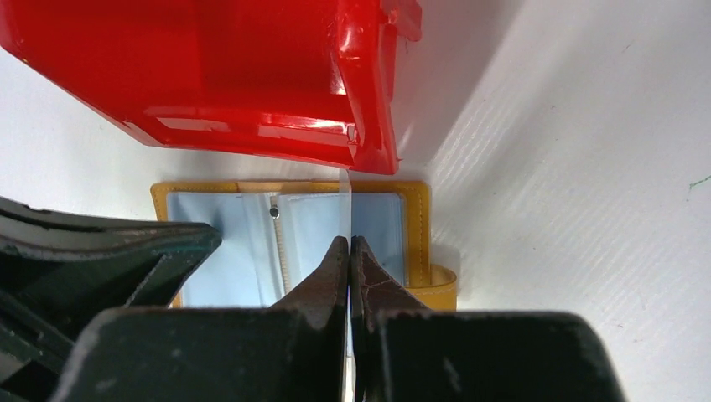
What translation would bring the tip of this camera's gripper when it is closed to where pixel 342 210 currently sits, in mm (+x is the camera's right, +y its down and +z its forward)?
(-4, -13, 31)

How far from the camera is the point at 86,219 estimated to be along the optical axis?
0.15 m

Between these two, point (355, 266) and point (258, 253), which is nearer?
point (355, 266)

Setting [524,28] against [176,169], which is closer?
[524,28]

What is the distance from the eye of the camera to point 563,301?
16.3 centimetres

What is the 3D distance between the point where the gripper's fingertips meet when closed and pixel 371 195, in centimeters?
3.2

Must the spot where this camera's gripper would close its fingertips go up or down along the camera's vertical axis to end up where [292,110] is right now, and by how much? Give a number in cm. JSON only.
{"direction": "up", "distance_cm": 5.1}

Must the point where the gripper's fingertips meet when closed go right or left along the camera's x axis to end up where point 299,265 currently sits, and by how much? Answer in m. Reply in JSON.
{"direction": "left", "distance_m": 0.028}

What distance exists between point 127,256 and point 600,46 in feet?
0.66

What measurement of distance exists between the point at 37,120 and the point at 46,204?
59 millimetres

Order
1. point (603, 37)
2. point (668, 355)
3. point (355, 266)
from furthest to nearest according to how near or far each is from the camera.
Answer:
point (668, 355) > point (603, 37) > point (355, 266)

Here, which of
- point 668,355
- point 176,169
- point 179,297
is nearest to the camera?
point 668,355

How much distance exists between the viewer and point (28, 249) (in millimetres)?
105

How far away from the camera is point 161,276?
0.17 m

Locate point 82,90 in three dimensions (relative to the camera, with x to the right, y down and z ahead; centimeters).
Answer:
(-9.9, -4.1, 13.2)

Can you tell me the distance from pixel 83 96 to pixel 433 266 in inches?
6.37

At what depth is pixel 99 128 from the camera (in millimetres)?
212

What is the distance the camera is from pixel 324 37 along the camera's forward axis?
15.7 centimetres

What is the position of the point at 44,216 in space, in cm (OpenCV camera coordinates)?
(-11.6, 0.5, 13.4)

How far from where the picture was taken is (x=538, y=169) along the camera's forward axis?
15.0 cm

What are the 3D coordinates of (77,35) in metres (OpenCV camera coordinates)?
(-0.096, -0.058, 0.124)

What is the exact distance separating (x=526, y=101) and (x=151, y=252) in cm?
17.1

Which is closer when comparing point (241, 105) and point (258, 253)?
point (241, 105)

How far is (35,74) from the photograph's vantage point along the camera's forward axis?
21.4 cm

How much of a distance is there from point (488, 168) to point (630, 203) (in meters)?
0.06

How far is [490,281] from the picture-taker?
0.560 ft

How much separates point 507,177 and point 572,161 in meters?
0.03
